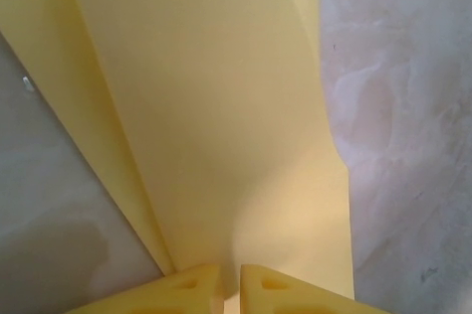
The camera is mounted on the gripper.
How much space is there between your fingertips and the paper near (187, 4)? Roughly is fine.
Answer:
About 6cm
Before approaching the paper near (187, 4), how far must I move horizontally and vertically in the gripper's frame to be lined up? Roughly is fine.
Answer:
1cm to the left / 6cm up
